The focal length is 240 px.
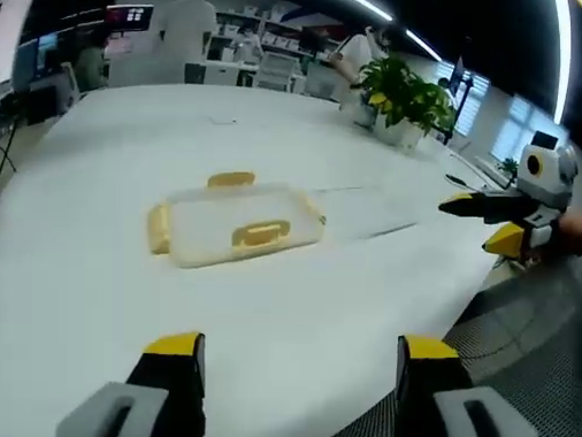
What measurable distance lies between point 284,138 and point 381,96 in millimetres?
417

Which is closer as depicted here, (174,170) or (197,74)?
(174,170)

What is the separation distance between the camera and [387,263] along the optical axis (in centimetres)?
28.1

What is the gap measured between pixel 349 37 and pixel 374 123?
2.873 ft

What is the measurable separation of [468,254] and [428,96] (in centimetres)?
57.1

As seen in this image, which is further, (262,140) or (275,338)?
(262,140)

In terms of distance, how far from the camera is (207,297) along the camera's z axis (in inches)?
7.41

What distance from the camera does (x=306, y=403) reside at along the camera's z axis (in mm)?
137

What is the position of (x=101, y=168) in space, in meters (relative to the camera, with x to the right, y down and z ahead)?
(-0.292, -0.078, 0.284)

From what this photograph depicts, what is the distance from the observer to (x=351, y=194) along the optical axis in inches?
15.62

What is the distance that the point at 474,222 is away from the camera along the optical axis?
0.493m

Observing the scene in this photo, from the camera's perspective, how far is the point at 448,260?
1.067 feet

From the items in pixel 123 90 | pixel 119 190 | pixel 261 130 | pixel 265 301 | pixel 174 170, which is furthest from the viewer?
pixel 123 90

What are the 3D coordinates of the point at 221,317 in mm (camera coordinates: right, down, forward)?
(-56, 79, 177)

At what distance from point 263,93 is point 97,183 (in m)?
0.916

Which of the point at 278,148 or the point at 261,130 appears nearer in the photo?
the point at 278,148

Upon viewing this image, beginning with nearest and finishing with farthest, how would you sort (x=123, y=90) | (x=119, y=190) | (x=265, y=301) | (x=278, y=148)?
(x=265, y=301)
(x=119, y=190)
(x=278, y=148)
(x=123, y=90)

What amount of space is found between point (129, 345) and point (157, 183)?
0.219 m

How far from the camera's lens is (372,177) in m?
0.488

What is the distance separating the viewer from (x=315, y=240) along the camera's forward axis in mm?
278

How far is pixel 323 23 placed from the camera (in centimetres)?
438.2

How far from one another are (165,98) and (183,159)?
48.2 centimetres

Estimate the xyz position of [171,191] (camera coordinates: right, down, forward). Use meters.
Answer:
(-0.154, -0.035, 0.286)
